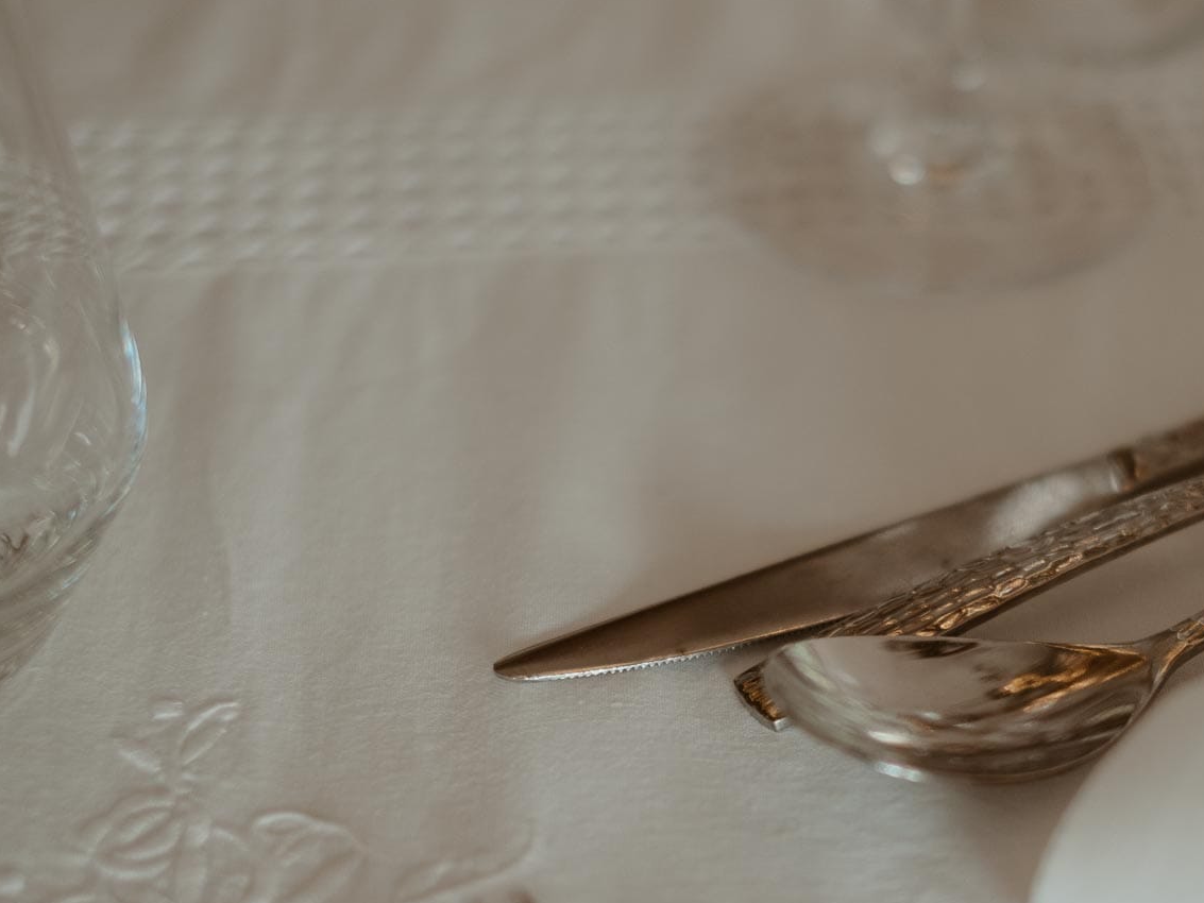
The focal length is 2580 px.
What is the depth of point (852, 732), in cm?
34.9
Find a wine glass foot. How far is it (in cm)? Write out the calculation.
Location: (929, 192)
Edge pixels: (702, 170), (1151, 201)
Size in the image = sqrt((1151 - 702)^2 + (201 - 170)^2) = 450 px
Actual size ≈ 8.1 cm
Distance = focal length * actual size / size in the image = 2580 * 8.1 / 450 = 46.4 cm
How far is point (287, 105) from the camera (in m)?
0.476
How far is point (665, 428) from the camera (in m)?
0.412
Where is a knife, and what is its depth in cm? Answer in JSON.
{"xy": [1052, 504], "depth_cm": 39.6}
